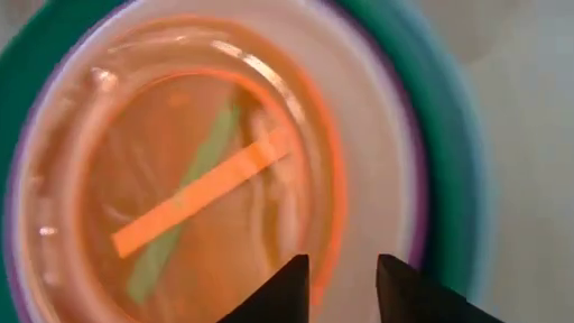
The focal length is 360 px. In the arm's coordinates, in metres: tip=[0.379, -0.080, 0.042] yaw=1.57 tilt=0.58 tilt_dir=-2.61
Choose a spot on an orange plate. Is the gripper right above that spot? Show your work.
Orange plate: pixel (188, 208)
Going straight down, the gripper lands at: (357, 266)
Error right in the picture ≈ -0.070 m
Error up in the picture ≈ 0.024 m
Picture right, in the arm's axes = (cos(yaw), sin(yaw)) = (cos(1.57), sin(1.57)) = (0.001, 1.000)
Picture up, in the arm's axes = (-sin(yaw), cos(yaw)) = (-1.000, 0.001)
Move = error right * picture right + error up * picture up = -0.070 * (0.001, 1.000) + 0.024 * (-1.000, 0.001) = (-0.024, -0.070) m
Goal = tip + move = (0.379, -0.080) + (-0.024, -0.070) = (0.355, -0.150) m
Distance to move = sqrt((-0.024)^2 + (-0.070)^2) = 0.074 m
Lined up (within 0.02 m)? 0.074 >= 0.02, so no
